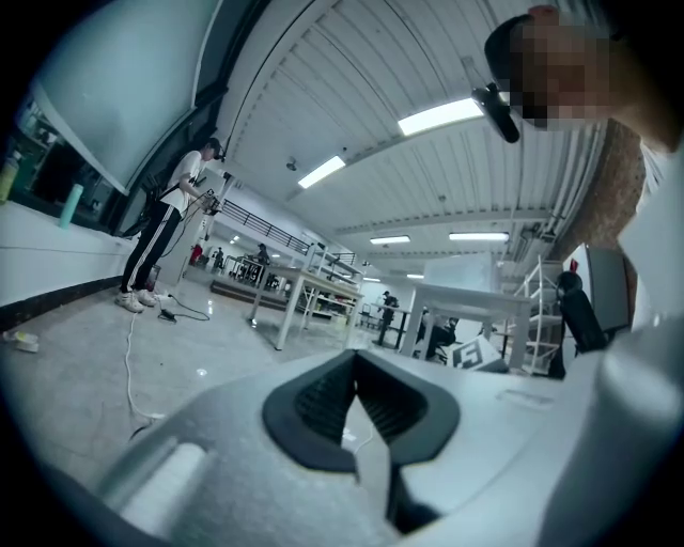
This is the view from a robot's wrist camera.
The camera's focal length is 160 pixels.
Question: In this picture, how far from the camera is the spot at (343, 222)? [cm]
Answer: Approximately 440.1 cm.

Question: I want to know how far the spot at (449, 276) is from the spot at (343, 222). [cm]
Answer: Approximately 387.8 cm.

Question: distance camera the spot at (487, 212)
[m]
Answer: Approximately 2.328 m.

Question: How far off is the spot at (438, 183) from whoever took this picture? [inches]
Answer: Approximately 88.7 in.

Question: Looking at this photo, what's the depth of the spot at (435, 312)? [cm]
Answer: Approximately 125.3 cm.

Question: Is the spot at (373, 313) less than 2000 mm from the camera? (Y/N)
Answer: N.

